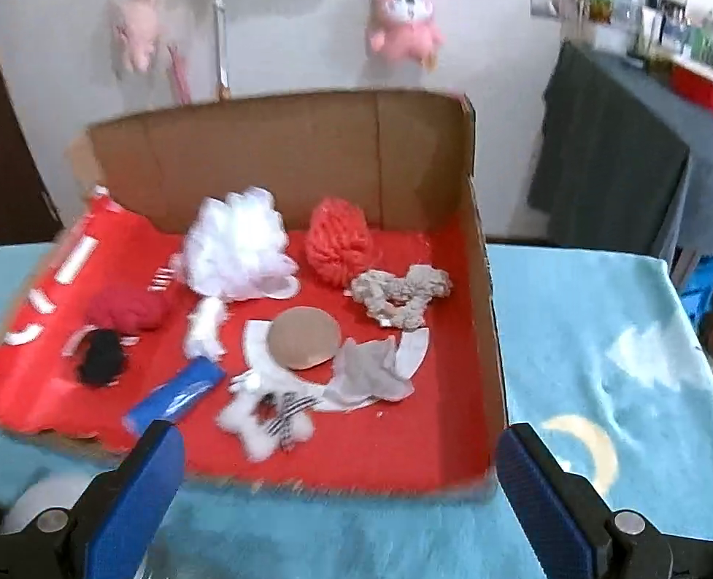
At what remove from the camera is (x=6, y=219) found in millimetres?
1293

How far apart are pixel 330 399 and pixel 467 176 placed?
0.676ft

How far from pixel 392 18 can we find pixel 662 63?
0.66 m

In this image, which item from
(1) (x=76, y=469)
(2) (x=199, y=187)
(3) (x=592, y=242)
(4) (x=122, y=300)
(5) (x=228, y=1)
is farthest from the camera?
(5) (x=228, y=1)

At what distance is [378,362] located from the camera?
29.7 centimetres

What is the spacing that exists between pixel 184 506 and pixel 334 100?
12.44 inches

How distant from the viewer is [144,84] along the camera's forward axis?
1204mm

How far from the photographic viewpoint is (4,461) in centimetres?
25.6

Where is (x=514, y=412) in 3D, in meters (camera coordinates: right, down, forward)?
(0.107, 0.081, 0.282)

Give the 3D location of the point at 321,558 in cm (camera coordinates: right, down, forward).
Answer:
(-1.8, 15.0, 21.9)

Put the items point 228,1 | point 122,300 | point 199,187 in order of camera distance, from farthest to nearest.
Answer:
point 228,1
point 199,187
point 122,300

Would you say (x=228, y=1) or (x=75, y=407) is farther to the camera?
(x=228, y=1)

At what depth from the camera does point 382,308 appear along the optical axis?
12.86 inches

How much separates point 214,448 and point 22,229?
5.500 feet

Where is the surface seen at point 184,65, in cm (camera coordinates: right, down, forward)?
(-50.5, -67.4, 115.8)

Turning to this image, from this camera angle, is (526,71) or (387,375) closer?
(387,375)

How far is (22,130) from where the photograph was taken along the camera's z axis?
4.288 feet

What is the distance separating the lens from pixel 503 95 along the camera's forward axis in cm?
114.5

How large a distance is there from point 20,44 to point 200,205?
1437mm

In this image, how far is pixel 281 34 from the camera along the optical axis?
3.565 ft

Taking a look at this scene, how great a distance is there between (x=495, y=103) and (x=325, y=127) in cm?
99.4

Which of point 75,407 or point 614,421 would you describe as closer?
point 614,421

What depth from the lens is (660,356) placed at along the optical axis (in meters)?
0.30
